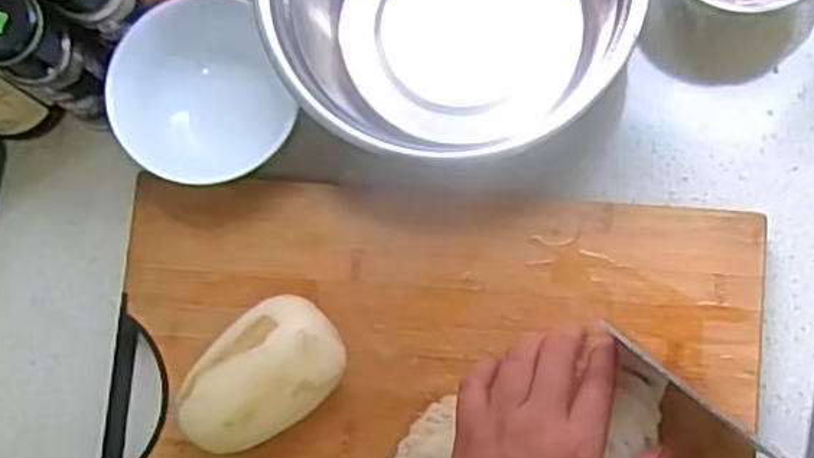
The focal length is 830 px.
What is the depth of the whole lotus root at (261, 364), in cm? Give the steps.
Endpoints: (193, 445), (324, 314)
Physical size ~ 10.3 cm
Size in pixels = sqrt((324 - 193)**2 + (445 - 314)**2) = 185 px
Distance = focal length * physical size / size in pixels = 830 * 10.3 / 185 = 46.2 cm
